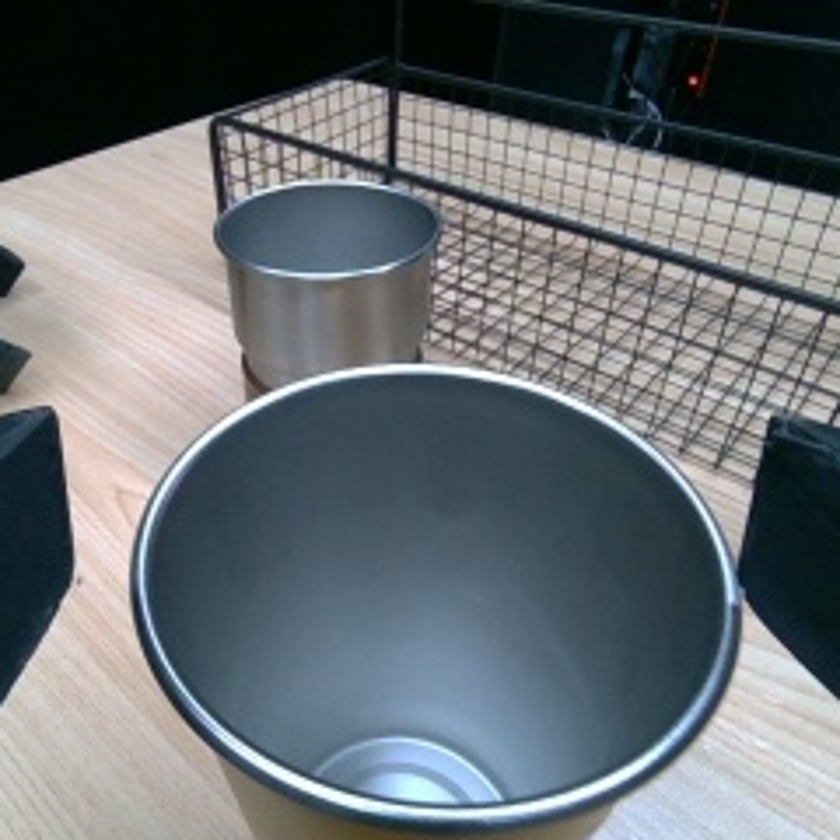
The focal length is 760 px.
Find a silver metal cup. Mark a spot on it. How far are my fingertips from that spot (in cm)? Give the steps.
Where the fingertips would meet: pixel (398, 463), depth ≈ 11.2 cm
Silver metal cup: pixel (327, 243), depth ≈ 30.2 cm
Ahead = object depth - fingertip depth = 30.2 - 11.2 = 19.0 cm
Right of the fingertips ≈ -1.3 cm
Down from the fingertips ≈ -7.6 cm
Straight-line distance = √(ahead² + right² + down²) = √(19.0² + (-1.3)² + (-7.6)²) = 20.5 cm
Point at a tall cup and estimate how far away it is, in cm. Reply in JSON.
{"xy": [439, 596], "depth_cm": 16.7}
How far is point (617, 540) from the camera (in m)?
0.133
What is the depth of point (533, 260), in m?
0.416
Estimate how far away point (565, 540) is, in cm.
14.5
